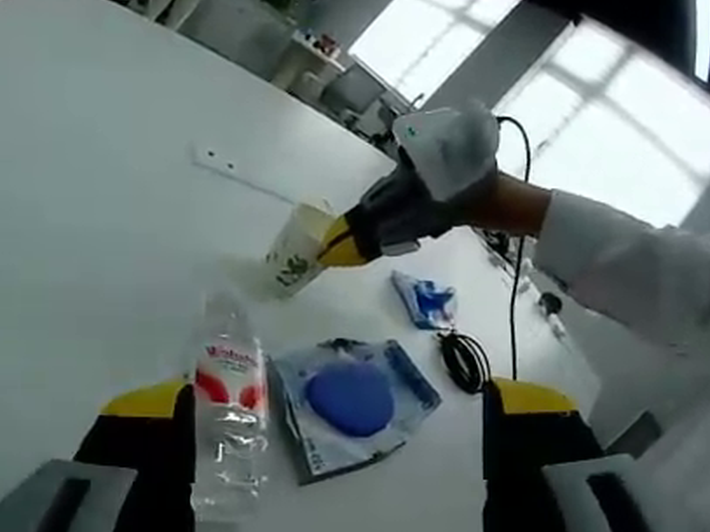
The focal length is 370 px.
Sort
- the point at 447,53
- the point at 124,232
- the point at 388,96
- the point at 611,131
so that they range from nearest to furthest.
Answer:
the point at 124,232
the point at 611,131
the point at 447,53
the point at 388,96

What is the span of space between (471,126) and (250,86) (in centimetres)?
76.7

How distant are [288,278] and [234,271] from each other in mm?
56

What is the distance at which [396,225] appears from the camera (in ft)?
1.054

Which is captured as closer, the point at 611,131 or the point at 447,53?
the point at 611,131

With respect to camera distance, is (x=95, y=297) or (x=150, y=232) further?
(x=150, y=232)

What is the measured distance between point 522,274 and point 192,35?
1.918 m

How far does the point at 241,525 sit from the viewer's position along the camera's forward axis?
0.187m

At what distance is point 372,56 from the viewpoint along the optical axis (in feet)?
12.869

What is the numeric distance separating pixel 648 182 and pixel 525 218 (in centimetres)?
243.1

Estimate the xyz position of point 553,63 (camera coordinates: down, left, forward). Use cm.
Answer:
(-163.0, -170.2, 240.1)

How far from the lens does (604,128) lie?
208.7 cm

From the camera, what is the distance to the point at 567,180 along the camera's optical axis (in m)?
2.267

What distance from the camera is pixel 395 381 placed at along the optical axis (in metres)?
0.402

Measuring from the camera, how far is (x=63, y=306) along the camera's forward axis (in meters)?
0.196

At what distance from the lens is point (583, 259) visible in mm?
276

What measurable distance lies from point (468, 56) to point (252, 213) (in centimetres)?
337.1

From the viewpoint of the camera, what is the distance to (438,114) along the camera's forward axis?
0.261 metres

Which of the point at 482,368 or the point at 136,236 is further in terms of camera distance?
the point at 482,368

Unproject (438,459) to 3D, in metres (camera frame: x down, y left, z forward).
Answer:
(0.219, -0.095, 0.365)

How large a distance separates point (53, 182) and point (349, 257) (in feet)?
0.950

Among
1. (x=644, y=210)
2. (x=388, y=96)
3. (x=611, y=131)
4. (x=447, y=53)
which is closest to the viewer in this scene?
(x=644, y=210)

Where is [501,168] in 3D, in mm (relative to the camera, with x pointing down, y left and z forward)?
(-741, -1160, 2652)
